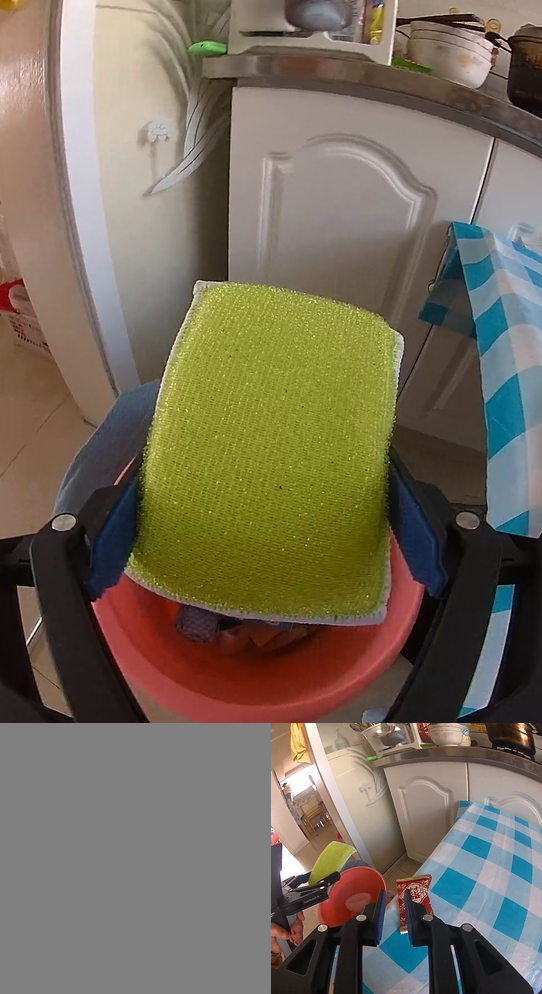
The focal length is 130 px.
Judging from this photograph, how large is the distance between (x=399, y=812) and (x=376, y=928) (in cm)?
69.1

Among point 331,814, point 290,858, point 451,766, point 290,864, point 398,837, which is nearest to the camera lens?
point 451,766

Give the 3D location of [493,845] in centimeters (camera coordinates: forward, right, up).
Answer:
(23.1, 19.0, 2.8)

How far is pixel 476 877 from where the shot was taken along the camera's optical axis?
0.626ft

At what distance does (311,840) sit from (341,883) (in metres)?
2.307

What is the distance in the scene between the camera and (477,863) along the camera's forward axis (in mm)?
210

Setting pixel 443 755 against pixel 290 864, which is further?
pixel 290 864

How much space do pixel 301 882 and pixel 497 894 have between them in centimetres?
37.7

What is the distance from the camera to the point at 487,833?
0.856 feet

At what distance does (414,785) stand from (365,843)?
0.432 m

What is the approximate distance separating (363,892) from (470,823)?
0.418 metres

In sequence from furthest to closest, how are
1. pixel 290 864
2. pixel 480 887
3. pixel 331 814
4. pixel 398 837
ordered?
pixel 290 864, pixel 398 837, pixel 331 814, pixel 480 887

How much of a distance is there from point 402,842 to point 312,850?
1.665m

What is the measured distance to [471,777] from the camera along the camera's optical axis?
1.076 feet

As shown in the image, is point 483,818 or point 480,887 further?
point 483,818

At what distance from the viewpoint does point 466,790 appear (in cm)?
37.9

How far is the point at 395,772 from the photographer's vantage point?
50.6 centimetres

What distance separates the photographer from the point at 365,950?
13.8cm

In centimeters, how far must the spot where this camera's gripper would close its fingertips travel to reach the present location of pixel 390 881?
83.9

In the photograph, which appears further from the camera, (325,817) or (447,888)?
(325,817)

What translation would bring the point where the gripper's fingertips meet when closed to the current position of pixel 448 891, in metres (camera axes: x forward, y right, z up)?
(0.057, 0.074, -0.011)

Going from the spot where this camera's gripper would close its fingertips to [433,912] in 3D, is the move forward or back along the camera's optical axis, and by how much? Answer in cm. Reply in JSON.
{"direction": "forward", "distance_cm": 3.2}

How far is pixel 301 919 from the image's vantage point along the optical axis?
153 mm

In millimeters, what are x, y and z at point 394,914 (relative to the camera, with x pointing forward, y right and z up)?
(174, -17, -82)

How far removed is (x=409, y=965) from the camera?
0.392 ft

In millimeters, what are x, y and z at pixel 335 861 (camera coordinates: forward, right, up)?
(228, -141, -4)

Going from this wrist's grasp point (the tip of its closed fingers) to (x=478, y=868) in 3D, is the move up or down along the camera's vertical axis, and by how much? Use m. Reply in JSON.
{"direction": "up", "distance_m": 0.022}
